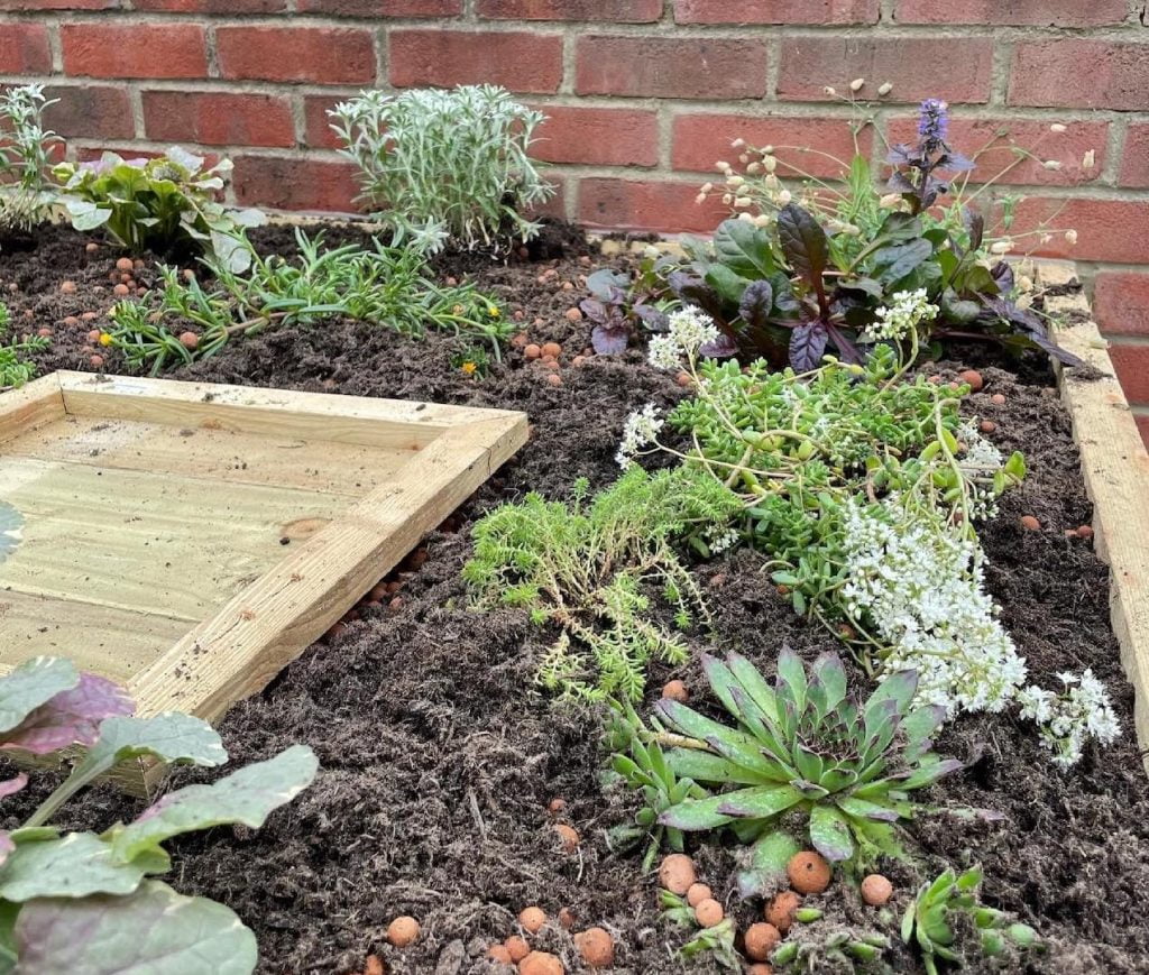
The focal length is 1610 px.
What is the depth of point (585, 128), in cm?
160.1
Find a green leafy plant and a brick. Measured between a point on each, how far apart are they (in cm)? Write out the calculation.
Green leafy plant: at (855, 260), depth ≈ 126.1 cm
Brick: at (1023, 140), depth ≈ 150.5 cm
Gap across the image ≈ 24.8 cm
Depth gap = 150.5 − 126.1 = 24.4 cm
Total distance = √(gap across the image² + depth gap²) = √(24.8² + 24.4²) = 34.8 cm
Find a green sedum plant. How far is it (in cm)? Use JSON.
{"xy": [301, 301], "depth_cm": 137.8}
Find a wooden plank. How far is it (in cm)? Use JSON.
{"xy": [266, 410], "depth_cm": 123.4}
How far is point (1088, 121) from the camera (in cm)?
148.1
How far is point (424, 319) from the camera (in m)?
1.379
